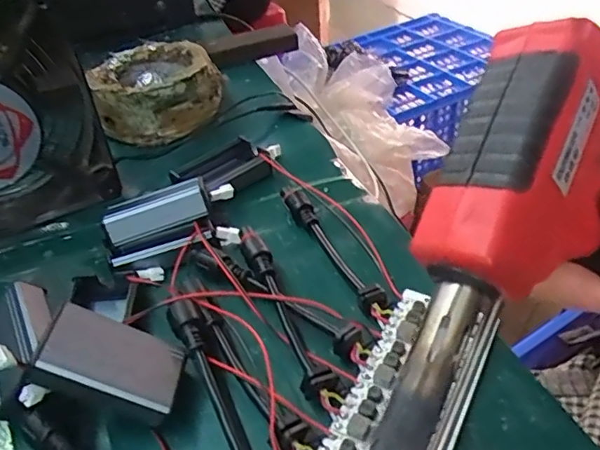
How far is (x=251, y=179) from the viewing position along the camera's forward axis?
1.059 feet

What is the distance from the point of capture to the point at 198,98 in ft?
1.22

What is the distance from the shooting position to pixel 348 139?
0.76 meters

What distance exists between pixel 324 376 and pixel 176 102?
22.2 cm

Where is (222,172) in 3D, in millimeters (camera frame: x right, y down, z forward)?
(-47, -32, 343)

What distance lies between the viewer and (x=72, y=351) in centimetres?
19.7

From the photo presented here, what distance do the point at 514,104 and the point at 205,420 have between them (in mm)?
157

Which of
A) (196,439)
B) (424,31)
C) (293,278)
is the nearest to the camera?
(196,439)

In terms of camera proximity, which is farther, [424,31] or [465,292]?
[424,31]

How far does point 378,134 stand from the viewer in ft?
2.49

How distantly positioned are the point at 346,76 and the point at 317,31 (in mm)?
1391

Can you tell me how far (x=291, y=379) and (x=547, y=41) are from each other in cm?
15.3

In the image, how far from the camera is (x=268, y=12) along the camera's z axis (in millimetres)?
1375

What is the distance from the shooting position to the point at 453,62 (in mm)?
1225

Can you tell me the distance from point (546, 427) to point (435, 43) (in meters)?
1.25

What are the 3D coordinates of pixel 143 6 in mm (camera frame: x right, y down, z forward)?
(-141, -196, 505)

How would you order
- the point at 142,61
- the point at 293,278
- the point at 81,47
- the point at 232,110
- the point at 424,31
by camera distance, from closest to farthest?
the point at 293,278 → the point at 232,110 → the point at 142,61 → the point at 81,47 → the point at 424,31

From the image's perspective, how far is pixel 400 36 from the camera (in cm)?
135.0

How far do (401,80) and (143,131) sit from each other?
2.831ft

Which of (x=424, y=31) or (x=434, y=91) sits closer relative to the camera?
(x=434, y=91)

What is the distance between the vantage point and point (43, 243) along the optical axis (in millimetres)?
302

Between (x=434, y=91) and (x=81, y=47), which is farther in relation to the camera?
(x=434, y=91)

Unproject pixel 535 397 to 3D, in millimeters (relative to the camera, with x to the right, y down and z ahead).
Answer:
(87, 64, 209)
